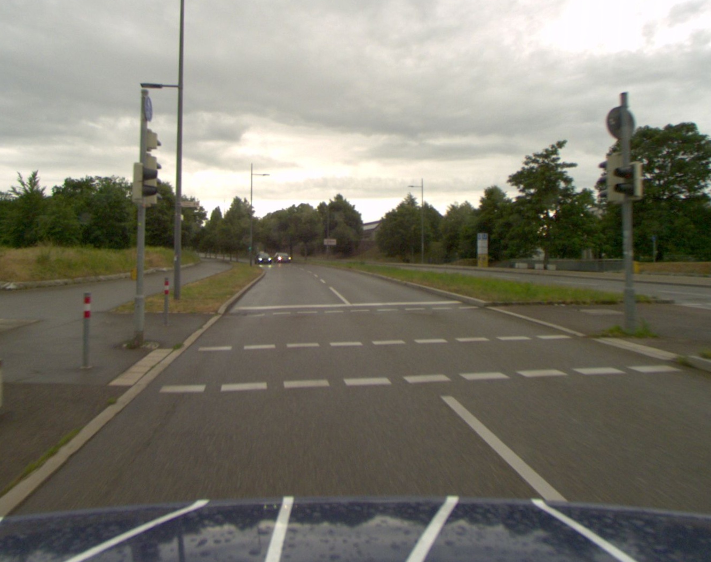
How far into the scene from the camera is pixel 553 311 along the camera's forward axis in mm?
13222

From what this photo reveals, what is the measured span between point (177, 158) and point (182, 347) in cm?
707

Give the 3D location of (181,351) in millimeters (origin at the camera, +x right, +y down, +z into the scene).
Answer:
(-2938, 1176, 7832)

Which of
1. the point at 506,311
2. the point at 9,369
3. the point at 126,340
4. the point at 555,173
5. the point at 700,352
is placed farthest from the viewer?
the point at 555,173

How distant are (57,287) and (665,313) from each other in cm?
1948

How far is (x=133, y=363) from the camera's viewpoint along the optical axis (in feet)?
22.5

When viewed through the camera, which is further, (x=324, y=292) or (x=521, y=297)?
(x=324, y=292)

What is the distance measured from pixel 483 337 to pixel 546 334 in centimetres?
120

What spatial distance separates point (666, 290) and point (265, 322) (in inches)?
742

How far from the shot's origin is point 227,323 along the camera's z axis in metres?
11.1

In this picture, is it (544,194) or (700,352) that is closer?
(700,352)

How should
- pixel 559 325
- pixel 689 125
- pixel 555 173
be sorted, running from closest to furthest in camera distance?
pixel 559 325, pixel 555 173, pixel 689 125

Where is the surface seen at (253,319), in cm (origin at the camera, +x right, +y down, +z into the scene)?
(-260, 96, 1181)

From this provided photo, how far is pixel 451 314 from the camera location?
527 inches

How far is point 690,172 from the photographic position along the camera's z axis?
47140mm

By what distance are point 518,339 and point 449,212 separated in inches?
2519

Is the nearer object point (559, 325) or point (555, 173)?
point (559, 325)

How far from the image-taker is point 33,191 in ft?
179

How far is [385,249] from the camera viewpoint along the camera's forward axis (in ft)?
230

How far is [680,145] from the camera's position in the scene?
5151cm

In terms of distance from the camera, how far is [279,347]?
8.91 metres

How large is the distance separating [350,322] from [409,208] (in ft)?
198

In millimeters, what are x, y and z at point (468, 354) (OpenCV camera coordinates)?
(1779, 1195, 8479)
